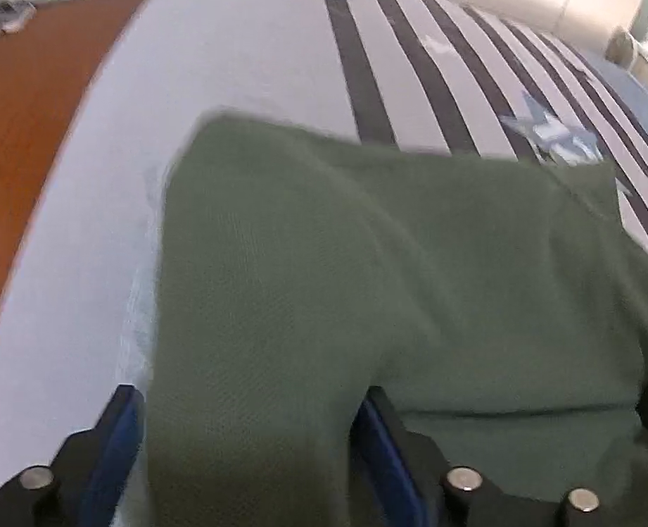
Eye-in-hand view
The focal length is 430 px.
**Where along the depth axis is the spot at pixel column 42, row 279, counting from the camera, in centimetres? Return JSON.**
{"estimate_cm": 23.7}

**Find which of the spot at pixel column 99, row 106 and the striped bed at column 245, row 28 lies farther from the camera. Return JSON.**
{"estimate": "striped bed at column 245, row 28"}

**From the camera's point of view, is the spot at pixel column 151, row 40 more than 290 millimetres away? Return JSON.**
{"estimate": true}

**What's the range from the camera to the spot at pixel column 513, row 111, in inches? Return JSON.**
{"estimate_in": 19.4}

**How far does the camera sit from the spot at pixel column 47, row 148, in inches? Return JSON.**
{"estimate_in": 36.4}

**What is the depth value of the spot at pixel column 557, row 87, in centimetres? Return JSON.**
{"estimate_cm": 59.2}

